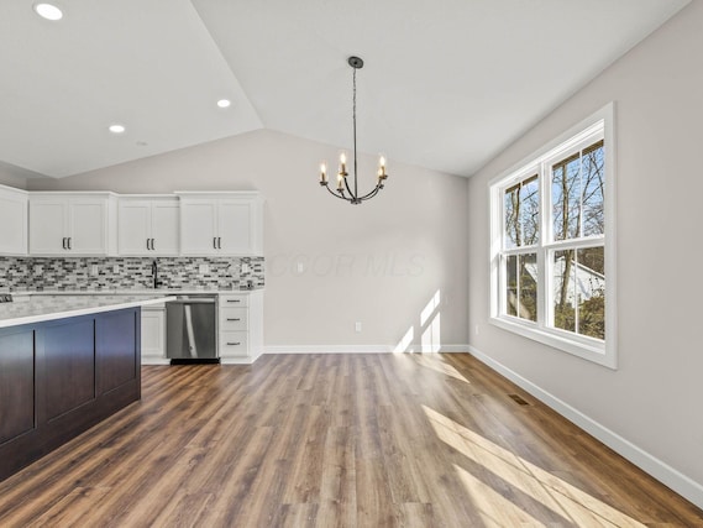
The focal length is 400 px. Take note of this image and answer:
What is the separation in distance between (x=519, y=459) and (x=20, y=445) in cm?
290

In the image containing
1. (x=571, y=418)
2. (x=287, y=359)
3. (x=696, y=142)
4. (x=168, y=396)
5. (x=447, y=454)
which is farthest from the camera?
(x=287, y=359)

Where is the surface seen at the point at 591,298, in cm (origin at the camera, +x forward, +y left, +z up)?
(298, -177, -26)

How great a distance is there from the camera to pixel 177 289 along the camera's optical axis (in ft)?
17.2

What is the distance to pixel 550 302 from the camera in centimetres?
355

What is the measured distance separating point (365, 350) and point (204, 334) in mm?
2125

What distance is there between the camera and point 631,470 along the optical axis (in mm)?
2273

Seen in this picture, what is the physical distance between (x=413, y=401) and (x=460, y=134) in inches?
107

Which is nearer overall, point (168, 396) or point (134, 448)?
point (134, 448)

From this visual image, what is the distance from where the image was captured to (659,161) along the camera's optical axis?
86.3 inches

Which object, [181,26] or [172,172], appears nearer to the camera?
[181,26]

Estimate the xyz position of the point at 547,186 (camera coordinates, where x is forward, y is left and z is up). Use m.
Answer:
(3.56, -1.74, 0.69)

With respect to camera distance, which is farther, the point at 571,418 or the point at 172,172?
the point at 172,172

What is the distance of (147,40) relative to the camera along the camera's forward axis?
3185mm

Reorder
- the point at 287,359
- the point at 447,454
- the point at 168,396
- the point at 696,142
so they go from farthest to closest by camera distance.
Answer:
1. the point at 287,359
2. the point at 168,396
3. the point at 447,454
4. the point at 696,142

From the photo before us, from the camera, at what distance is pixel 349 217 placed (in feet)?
18.3

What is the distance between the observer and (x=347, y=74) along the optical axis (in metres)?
3.58

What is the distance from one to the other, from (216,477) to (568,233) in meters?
3.07

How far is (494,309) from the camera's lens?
4783 mm

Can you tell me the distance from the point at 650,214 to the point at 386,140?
3.16 meters

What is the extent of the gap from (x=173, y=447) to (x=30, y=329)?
1.11 metres

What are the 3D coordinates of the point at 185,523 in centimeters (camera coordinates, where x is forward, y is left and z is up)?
(177, 74, -116)

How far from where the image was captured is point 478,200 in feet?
17.2
